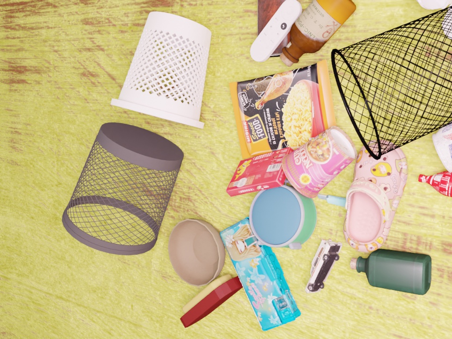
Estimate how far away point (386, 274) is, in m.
0.71
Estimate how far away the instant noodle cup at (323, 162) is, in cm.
77.1
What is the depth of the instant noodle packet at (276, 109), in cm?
84.5
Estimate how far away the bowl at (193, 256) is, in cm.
97.9
